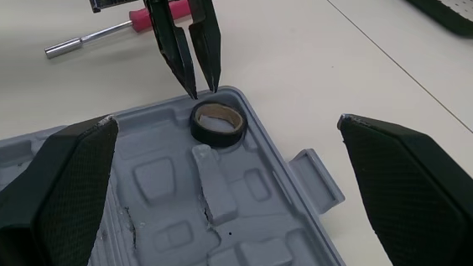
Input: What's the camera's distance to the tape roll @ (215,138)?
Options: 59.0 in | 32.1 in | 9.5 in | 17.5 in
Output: 9.5 in
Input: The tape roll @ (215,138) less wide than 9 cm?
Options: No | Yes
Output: Yes
